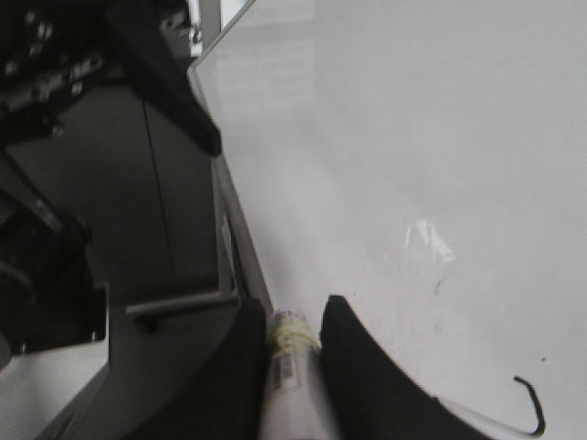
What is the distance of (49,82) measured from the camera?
0.205 metres

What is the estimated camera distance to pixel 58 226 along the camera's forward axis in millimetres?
415

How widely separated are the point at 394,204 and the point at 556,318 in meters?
0.148

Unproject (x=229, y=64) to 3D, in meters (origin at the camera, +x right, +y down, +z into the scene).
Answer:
(-0.100, -0.217, 0.669)

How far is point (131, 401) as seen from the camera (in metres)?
1.186

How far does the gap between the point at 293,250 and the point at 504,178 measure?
0.666ft

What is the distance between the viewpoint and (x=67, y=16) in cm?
19.5

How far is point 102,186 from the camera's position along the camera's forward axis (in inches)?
40.21

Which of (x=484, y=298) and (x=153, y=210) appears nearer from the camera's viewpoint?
(x=484, y=298)

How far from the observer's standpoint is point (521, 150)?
12.19 inches

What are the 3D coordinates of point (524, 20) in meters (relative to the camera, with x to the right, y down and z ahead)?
(0.170, -0.143, 0.340)

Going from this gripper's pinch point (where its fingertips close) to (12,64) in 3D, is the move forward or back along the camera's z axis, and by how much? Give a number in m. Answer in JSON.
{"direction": "forward", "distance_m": 0.073}

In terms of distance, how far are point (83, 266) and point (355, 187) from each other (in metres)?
0.283

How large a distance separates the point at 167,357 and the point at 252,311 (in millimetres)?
1284

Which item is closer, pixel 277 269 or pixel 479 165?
pixel 479 165

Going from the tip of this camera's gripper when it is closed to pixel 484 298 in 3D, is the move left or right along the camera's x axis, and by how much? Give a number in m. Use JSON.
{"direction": "right", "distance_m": 0.121}

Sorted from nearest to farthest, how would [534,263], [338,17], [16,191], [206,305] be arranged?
[534,263]
[16,191]
[338,17]
[206,305]

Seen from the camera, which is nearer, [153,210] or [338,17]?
[338,17]

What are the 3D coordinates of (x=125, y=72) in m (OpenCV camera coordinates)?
(-0.081, -0.065, 0.214)

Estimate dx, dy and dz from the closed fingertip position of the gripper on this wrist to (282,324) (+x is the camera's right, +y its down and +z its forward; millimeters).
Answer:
(-4, -6, -15)

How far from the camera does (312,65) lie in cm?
53.0

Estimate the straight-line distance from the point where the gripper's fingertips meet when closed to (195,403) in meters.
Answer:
0.050

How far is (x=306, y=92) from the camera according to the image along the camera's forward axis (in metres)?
0.519

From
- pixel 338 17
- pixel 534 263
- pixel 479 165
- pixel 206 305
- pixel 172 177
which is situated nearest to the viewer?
pixel 534 263

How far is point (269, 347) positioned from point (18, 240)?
1.232 feet

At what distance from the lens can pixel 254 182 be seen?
52.2 cm

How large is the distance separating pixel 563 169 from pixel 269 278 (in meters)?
0.265
